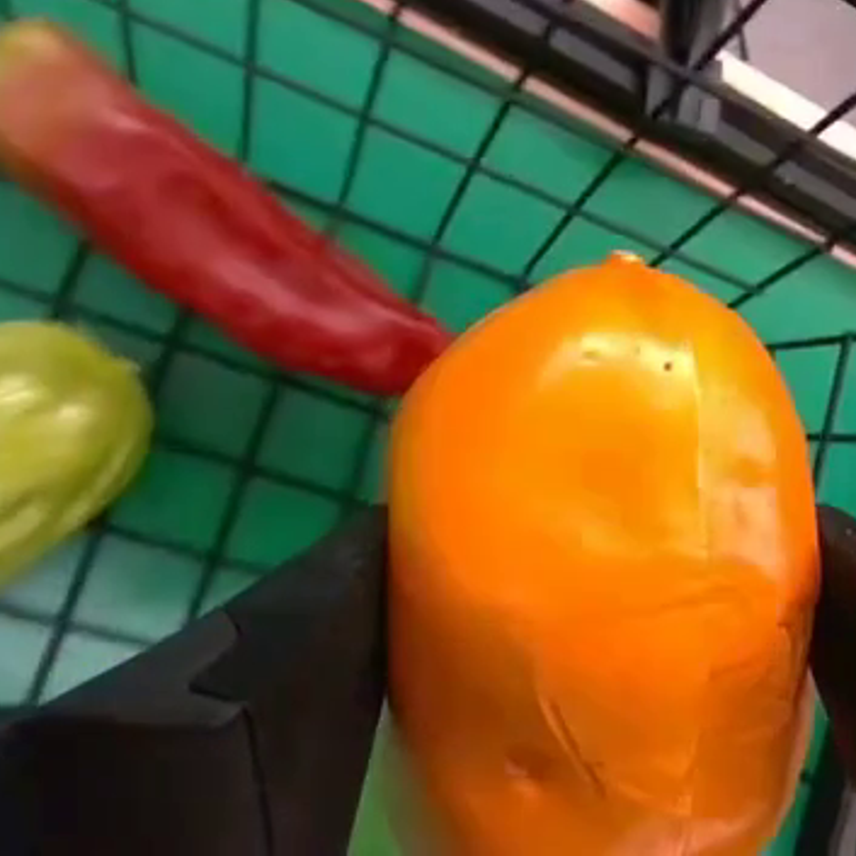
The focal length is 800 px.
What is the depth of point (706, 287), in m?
0.265
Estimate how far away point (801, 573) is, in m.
0.089
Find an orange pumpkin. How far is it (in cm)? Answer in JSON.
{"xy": [605, 578], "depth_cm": 8.4}
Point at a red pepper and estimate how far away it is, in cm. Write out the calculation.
Position in the image: (168, 204)
Opposite edges: (146, 281), (236, 167)
Size in pixels = sqrt((236 - 146)^2 + (281 - 167)^2) = 145 px
Real size ≈ 3.4 cm
Depth = focal length * real size / size in pixels = 800 * 3.4 / 145 = 18.8 cm
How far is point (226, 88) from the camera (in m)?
0.223
